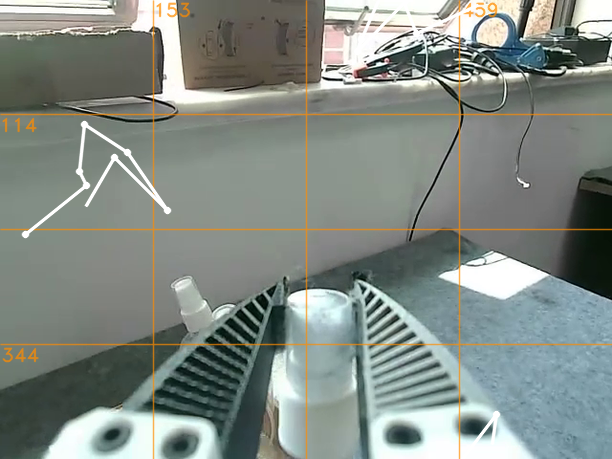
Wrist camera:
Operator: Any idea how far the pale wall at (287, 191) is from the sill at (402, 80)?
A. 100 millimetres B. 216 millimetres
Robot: B. 216 millimetres
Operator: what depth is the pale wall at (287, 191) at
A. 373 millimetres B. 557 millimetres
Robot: B. 557 millimetres
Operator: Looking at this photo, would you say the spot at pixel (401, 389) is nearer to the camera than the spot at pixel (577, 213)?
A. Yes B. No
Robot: A. Yes
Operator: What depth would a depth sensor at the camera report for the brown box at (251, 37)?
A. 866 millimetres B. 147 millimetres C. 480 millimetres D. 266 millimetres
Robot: C. 480 millimetres
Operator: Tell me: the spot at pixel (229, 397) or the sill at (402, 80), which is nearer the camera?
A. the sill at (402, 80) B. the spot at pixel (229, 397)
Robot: B. the spot at pixel (229, 397)
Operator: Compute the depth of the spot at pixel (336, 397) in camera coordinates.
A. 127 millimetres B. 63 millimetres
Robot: A. 127 millimetres
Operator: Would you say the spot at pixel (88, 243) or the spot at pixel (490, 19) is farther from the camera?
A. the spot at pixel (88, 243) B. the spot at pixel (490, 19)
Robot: B. the spot at pixel (490, 19)
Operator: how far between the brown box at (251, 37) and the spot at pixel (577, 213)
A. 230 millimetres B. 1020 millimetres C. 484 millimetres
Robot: B. 1020 millimetres
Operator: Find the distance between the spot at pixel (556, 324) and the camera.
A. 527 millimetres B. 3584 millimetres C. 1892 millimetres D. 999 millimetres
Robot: A. 527 millimetres
